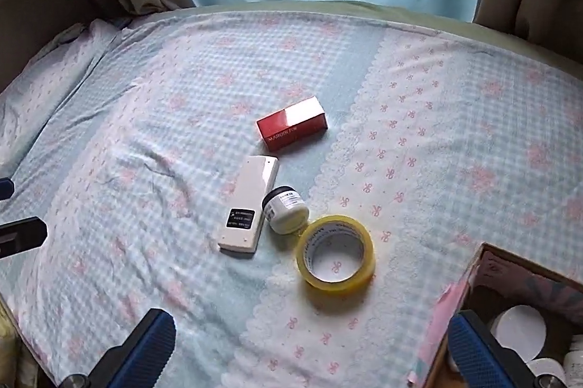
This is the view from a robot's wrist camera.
how wide would u say the yellow tape roll located at x=335, y=257 is
[cm] Return JSON.
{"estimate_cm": 9.7}
From this vantage point, how far off is the yellow tape roll located at x=335, y=257? [cm] Return JSON.
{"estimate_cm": 43.1}
